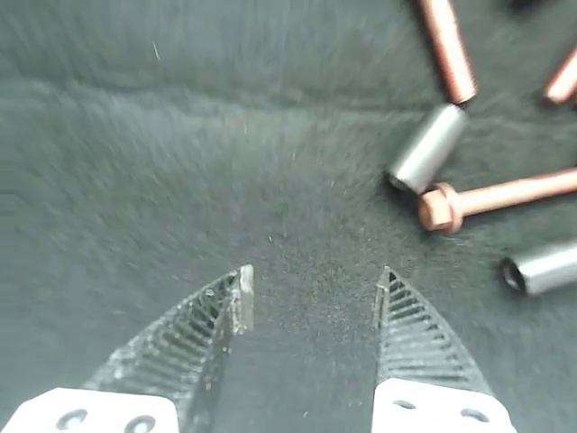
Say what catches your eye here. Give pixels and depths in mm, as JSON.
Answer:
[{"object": "bolt", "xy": [500, 198], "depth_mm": 154}, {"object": "sleeve", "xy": [428, 149], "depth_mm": 147}]

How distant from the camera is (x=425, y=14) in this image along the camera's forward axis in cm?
15.5

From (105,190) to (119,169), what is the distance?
0.033ft

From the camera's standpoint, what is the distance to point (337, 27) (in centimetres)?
15.7

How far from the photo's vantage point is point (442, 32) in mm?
151

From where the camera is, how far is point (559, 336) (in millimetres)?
174

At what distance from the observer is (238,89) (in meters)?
0.158

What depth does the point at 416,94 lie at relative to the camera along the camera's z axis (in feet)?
0.525

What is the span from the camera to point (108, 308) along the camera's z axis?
0.166 metres

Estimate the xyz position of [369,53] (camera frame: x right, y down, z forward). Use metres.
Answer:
(0.034, -0.060, 0.158)

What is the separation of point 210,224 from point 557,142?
0.142 m

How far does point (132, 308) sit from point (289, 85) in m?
0.108

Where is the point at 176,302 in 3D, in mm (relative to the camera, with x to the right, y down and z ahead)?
(-42, 37, 166)

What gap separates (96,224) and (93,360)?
0.185ft

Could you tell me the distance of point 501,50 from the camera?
159 mm
